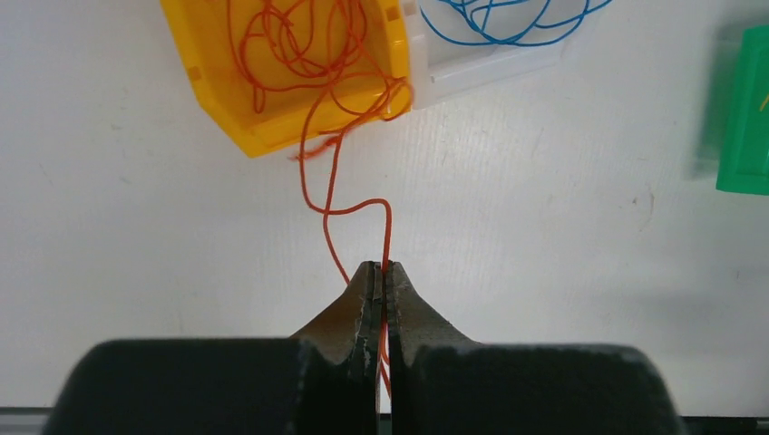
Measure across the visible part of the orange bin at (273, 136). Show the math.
Physical size ≈ 12.6 cm
Edge pixels: (189, 78), (409, 78)
Size in the image = 409 − 189 = 220 px
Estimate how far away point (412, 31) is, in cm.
21.6
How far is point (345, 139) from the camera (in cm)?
30.7
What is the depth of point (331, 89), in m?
0.268
